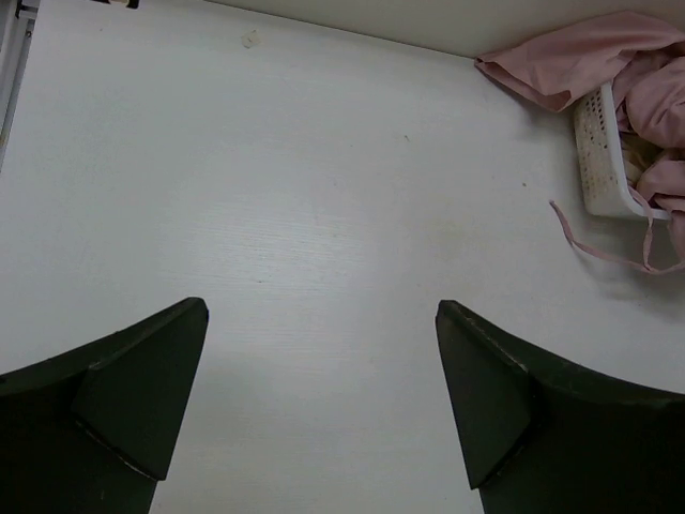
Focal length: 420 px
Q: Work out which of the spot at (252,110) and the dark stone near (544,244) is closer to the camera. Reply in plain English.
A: I can't see the dark stone here.
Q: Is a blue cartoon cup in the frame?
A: Nope.
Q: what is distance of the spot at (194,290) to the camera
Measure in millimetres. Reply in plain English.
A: 500 millimetres or so.
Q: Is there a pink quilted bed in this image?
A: Nope.
